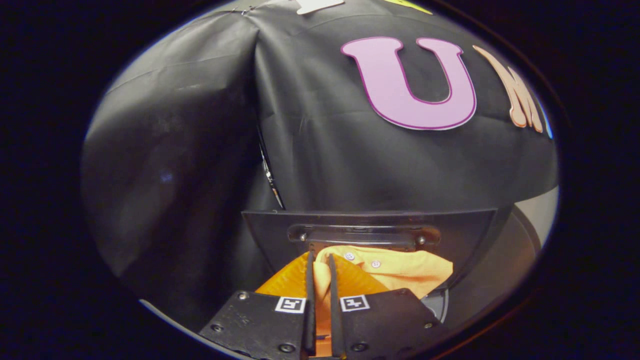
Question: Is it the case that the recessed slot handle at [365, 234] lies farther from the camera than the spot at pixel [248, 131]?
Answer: No.

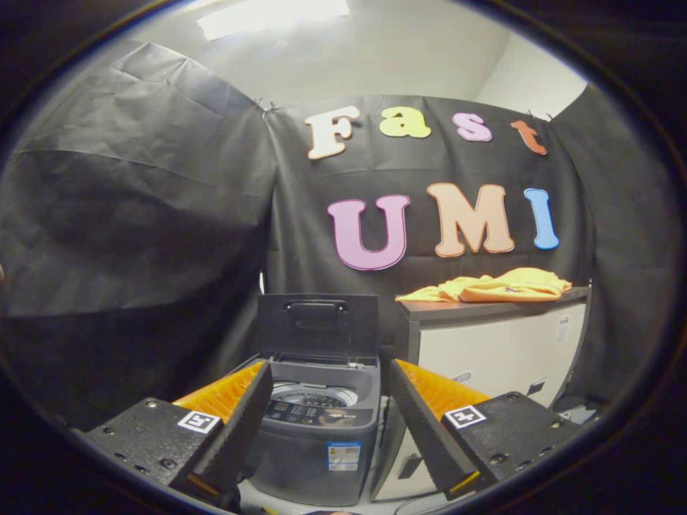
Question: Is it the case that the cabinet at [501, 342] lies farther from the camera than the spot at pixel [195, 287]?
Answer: No.

